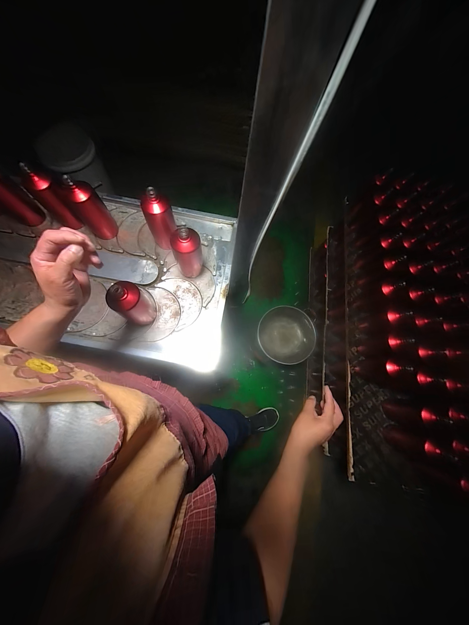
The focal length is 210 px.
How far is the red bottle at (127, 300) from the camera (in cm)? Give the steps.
Opposite edges: (109, 287), (155, 318)
Physical span: about 15.3 cm
Span in the image = sqrt((155 - 109)^2 + (318 - 287)^2) = 55 px
Distance = focal length * physical span / span in the image = 210 * 15.3 / 55 = 58.4 cm
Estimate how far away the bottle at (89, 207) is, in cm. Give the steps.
Opposite edges: (63, 174), (111, 239)
Physical span: about 24.7 cm
Span in the image = sqrt((111 - 63)^2 + (239 - 174)^2) = 81 px
Distance = focal length * physical span / span in the image = 210 * 24.7 / 81 = 64.0 cm
